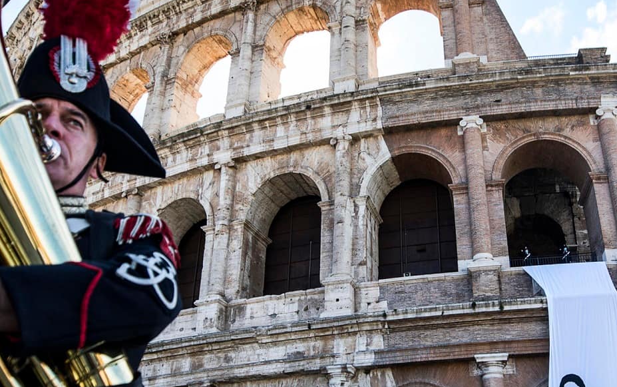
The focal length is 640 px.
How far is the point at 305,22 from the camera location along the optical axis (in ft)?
53.6

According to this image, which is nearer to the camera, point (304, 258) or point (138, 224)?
point (138, 224)

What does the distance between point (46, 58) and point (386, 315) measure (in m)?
9.39

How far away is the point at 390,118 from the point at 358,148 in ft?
2.96

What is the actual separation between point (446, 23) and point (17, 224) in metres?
13.8

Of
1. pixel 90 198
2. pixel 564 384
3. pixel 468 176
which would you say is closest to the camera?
pixel 564 384

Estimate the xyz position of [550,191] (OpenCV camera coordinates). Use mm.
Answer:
(5469, -56, 13756)

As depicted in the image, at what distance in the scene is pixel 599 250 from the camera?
11222 millimetres

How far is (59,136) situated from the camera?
79.3 inches

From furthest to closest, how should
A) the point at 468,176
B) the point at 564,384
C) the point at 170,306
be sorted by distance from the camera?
the point at 468,176
the point at 564,384
the point at 170,306

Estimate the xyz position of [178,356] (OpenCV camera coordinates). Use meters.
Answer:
(-2.40, 3.11, 12.51)

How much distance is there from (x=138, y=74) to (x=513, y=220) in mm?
10853

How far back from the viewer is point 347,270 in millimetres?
11863

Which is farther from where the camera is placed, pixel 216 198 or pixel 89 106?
pixel 216 198

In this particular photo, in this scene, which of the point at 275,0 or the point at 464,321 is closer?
the point at 464,321

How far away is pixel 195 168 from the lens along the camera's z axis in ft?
47.9

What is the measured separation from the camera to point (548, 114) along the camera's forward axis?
40.5 feet

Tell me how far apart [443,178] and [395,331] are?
365 cm

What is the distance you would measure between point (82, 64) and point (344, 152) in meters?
11.2

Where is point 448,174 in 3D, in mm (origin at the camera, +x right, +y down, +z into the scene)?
(2827, -391, 12516)

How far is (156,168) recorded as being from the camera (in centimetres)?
233

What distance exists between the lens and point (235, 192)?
46.1 feet

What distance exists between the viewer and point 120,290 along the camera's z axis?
1419mm
